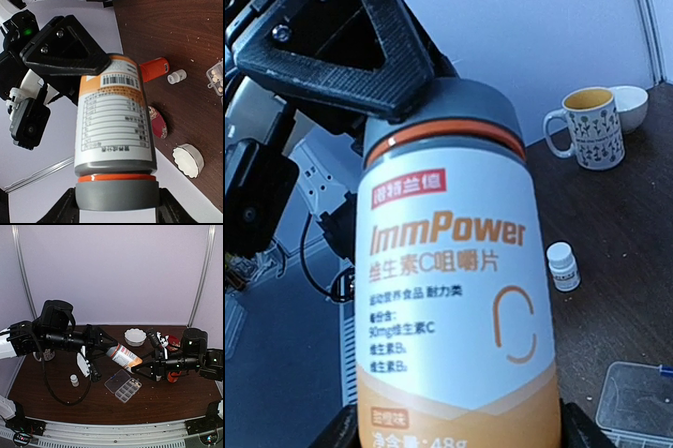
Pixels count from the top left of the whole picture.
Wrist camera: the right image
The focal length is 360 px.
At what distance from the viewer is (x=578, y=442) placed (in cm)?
7.0

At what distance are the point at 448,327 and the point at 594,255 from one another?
42.5 centimetres

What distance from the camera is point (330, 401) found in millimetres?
440

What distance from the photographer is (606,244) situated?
45.7 centimetres

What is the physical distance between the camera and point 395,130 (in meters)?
0.095

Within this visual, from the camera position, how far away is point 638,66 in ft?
2.471

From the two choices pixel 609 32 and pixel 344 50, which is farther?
pixel 609 32

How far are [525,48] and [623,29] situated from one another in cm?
26.3

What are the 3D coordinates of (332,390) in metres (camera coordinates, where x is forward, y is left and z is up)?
(0.453, 0.163, -0.231)

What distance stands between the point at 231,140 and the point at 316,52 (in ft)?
0.214

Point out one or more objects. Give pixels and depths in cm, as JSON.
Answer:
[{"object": "patterned mug", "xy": [592, 126], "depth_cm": 51.9}]

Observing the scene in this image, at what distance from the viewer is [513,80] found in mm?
712

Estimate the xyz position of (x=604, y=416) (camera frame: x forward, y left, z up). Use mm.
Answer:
(296, -150, -186)

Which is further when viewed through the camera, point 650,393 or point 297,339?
point 297,339

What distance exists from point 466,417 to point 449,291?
0.027m

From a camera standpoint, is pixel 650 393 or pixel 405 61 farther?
pixel 650 393

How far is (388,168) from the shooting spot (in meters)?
0.091

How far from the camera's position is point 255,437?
0.431 metres
